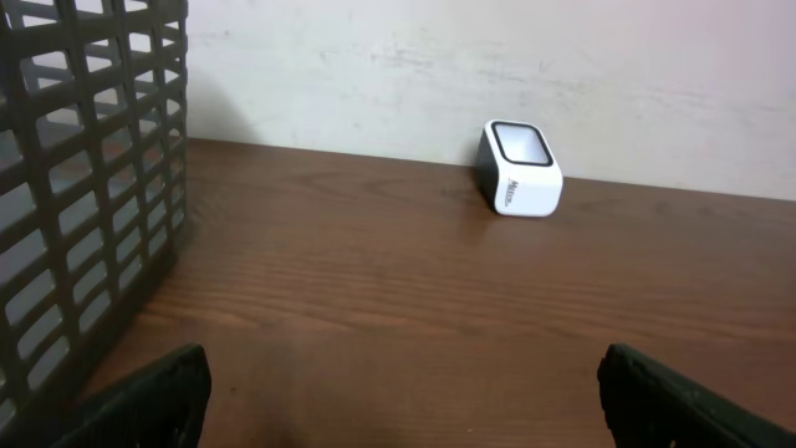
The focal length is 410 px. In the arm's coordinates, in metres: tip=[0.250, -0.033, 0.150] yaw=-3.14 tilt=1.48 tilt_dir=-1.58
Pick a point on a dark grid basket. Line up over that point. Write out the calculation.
Dark grid basket: pixel (103, 156)
Where the gripper would land: below the image
Offset right in the image ≈ -0.159 m
Offset up in the image ≈ 0.140 m
Image right, in the arm's axes = (cos(yaw), sin(yaw)) = (cos(-3.14), sin(-3.14)) = (-1.000, -0.002)
Image up, in the arm's axes = (-sin(yaw), cos(yaw)) = (0.002, -1.000)
Move = offset right × image right + offset up × image up = -0.159 × (-1.000, -0.002) + 0.140 × (0.002, -1.000) = (0.159, -0.140) m
Target = tip + move = (0.250, -0.033) + (0.159, -0.140) = (0.409, -0.173) m
Length of the move = √(0.159² + (-0.140)²) = 0.212 m
Already lined up (within 0.02 m)? 0.212 ≥ 0.02, so no
